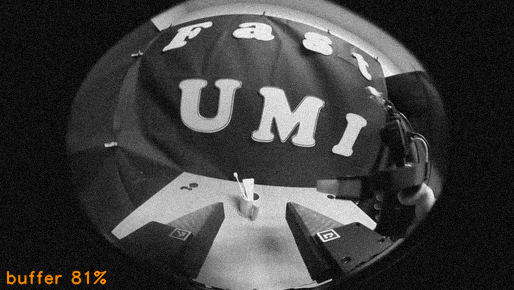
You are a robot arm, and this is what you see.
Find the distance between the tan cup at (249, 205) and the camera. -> 475mm, roughly.
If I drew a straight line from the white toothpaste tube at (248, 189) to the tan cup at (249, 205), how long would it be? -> Somewhere around 82mm.
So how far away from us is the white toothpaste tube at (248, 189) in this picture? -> 510mm from the camera.
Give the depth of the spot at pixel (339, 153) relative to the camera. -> The camera is 688mm from the spot at pixel (339, 153).
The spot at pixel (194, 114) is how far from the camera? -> 574mm or so.
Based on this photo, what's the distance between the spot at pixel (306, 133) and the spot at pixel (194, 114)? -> Roughly 588mm in a straight line.
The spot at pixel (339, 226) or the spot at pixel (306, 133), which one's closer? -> The spot at pixel (339, 226) is the nearer one.
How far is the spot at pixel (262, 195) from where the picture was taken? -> Around 673mm.
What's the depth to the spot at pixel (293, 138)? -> It's 656mm away.
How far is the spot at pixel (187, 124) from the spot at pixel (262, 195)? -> Roughly 593mm.
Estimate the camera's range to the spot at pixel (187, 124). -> That's 588mm.
